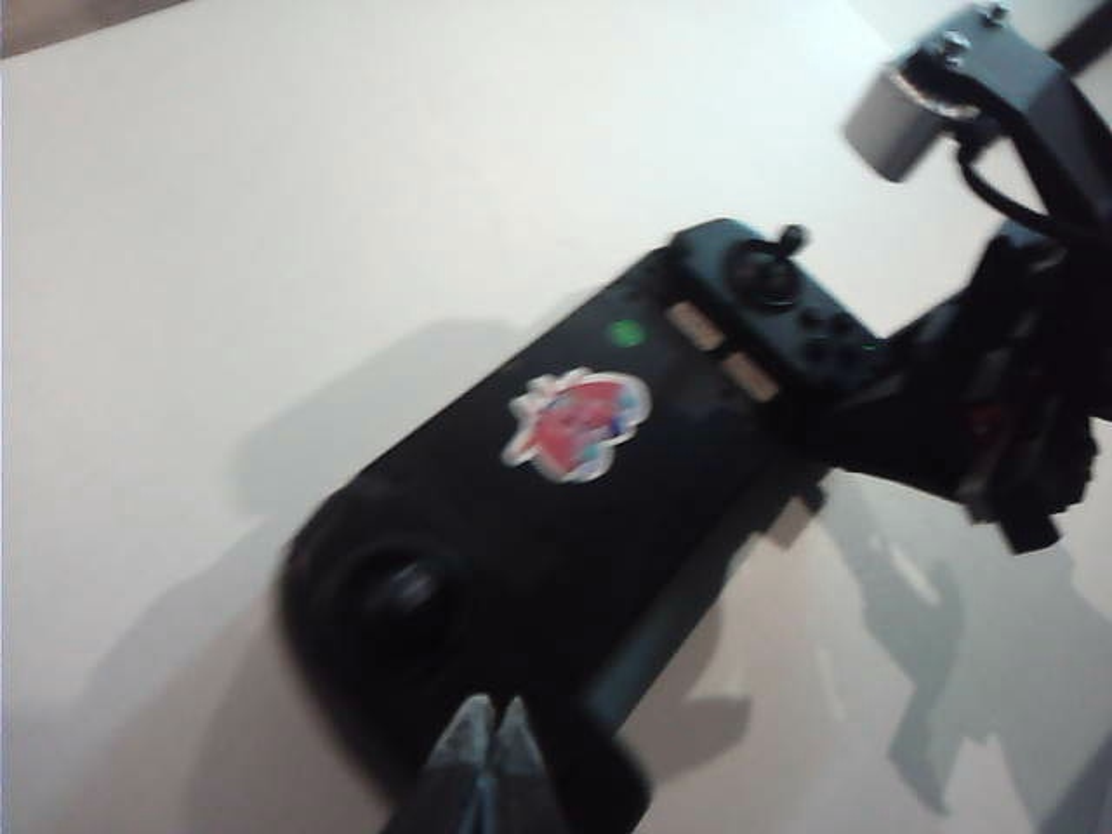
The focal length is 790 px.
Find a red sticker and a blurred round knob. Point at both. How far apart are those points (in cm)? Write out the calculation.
Red sticker: at (581, 421), depth ≈ 23.6 cm
Blurred round knob: at (405, 593), depth ≈ 18.3 cm
Gap in the image plane ≈ 5.7 cm
Depth gap = 23.6 - 18.3 = 5.3 cm
Straight-line distance = sqrt(gap in the image plane^2 + depth gap^2) = sqrt(5.7^2 + 5.3^2) = 7.8 cm
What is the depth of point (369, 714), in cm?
17.1
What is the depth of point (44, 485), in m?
0.199
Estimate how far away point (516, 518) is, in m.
0.212
